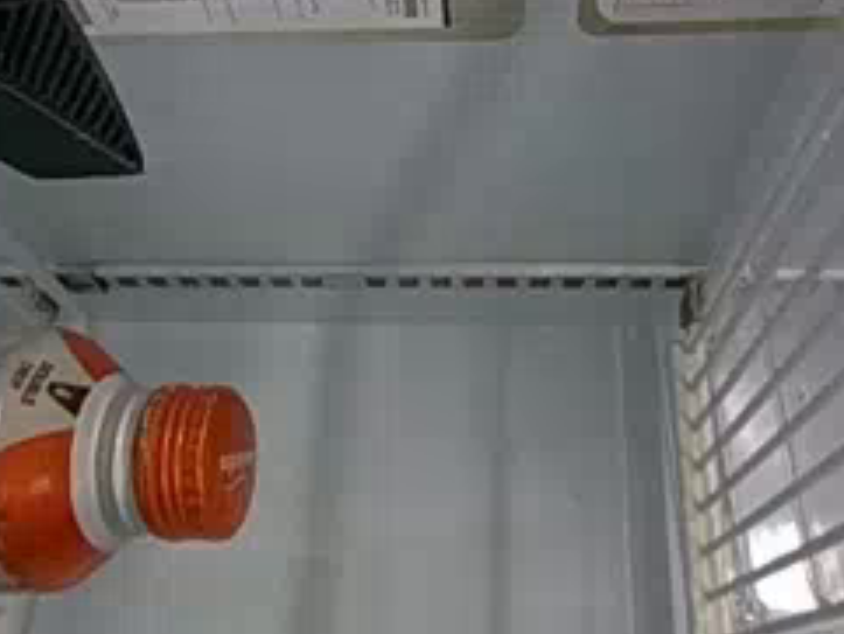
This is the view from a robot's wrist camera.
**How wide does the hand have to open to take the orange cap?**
about 0.028 metres

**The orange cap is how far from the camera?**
about 0.170 metres

